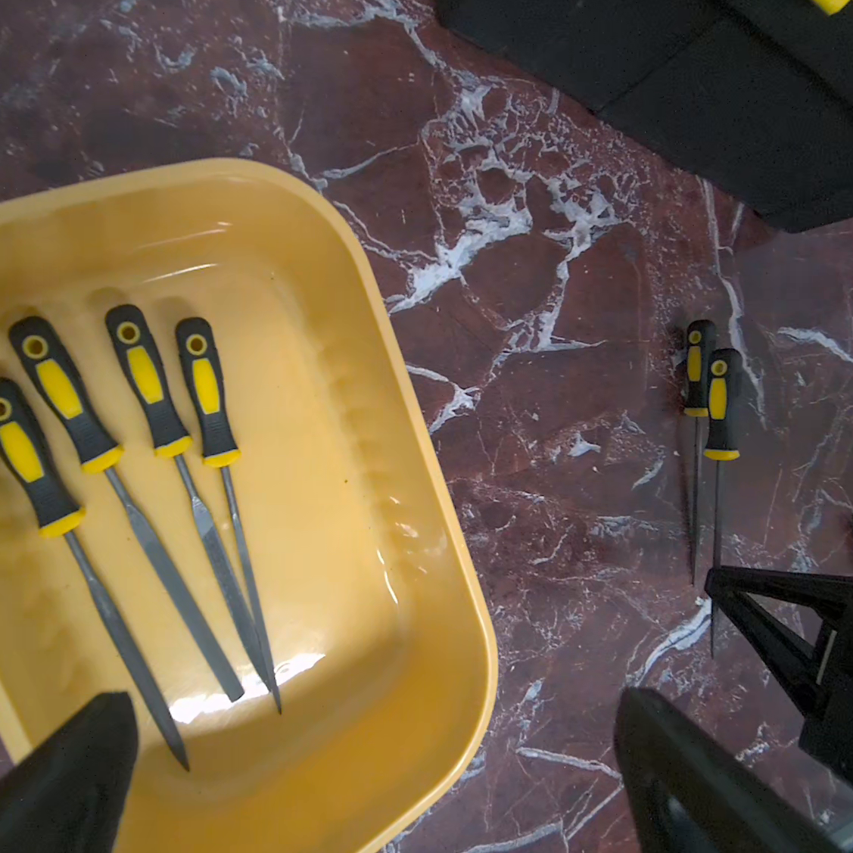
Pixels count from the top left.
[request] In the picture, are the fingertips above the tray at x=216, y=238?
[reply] No.
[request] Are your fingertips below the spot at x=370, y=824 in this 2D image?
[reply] No.
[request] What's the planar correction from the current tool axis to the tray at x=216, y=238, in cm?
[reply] Go 6.9 cm to the left and 5.5 cm up.
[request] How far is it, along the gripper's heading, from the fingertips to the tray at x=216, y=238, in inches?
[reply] 6.8 in in the pointing direction.
